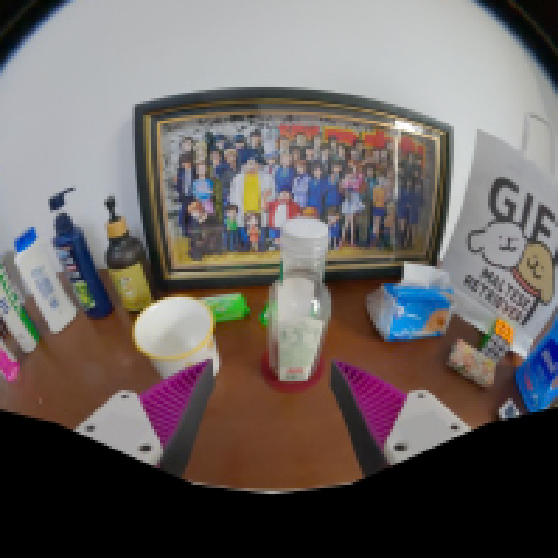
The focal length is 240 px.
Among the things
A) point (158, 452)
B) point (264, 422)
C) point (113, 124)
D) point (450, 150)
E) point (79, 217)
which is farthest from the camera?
point (79, 217)

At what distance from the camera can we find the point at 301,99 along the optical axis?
29.7 centimetres

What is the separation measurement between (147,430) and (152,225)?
1.202ft

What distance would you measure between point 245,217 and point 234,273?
100mm

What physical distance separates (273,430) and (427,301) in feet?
0.93

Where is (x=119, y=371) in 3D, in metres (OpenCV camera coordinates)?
(-0.233, 0.139, 0.284)

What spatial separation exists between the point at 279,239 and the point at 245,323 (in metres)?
0.15

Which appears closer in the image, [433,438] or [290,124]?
[433,438]

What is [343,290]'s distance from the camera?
17.66 inches

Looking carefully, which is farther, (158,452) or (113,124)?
(113,124)

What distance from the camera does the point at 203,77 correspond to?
294mm

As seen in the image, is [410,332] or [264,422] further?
[410,332]

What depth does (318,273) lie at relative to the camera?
0.669 feet

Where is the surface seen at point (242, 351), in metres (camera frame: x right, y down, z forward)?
(-0.051, 0.104, 0.336)

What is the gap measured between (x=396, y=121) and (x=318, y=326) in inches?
15.02

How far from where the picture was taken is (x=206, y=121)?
317 millimetres

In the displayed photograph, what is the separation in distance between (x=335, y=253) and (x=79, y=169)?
55.5 centimetres

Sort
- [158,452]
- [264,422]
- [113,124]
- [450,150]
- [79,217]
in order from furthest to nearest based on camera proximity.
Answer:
[79,217]
[450,150]
[113,124]
[264,422]
[158,452]

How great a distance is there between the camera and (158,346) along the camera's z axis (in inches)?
10.93

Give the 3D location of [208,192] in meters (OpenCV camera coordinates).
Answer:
(-0.113, -0.140, 0.368)

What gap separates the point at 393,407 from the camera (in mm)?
89

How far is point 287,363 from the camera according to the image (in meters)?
0.26

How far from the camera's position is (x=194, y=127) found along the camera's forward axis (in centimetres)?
31.9
